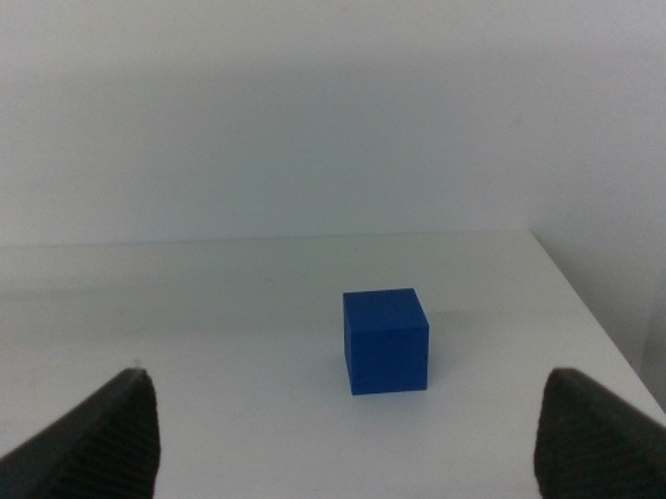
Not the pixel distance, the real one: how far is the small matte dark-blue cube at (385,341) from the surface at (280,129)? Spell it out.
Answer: Thirty centimetres
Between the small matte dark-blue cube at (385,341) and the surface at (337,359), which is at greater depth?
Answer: The surface at (337,359)
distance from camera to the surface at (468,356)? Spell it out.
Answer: Forty-six centimetres
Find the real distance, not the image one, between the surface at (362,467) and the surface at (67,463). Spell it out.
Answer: Thirty-one centimetres
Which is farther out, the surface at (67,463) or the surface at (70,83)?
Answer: The surface at (70,83)
